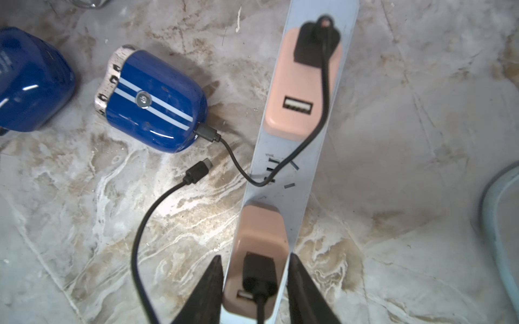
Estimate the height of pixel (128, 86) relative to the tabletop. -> 4 cm.
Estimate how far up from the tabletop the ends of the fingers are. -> 6 cm.
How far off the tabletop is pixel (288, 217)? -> 3 cm.
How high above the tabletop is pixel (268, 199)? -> 3 cm.
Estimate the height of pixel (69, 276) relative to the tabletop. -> 0 cm.
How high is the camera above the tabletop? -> 15 cm.
